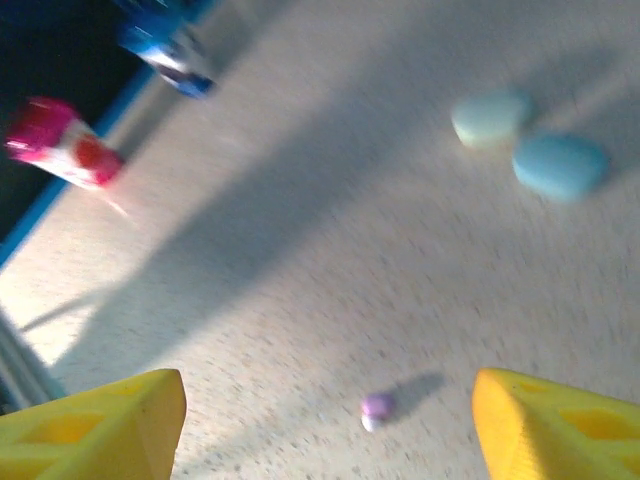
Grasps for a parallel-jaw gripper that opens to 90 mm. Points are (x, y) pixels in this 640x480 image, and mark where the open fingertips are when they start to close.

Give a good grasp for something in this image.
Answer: [[449, 147], [541, 106]]

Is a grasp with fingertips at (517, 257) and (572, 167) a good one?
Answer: No

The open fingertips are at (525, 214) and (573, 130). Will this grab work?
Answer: Yes

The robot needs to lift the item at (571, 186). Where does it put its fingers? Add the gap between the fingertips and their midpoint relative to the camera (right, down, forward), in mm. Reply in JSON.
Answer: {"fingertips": [[490, 178], [630, 168]], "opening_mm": 89, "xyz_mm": [174, -52, 287]}

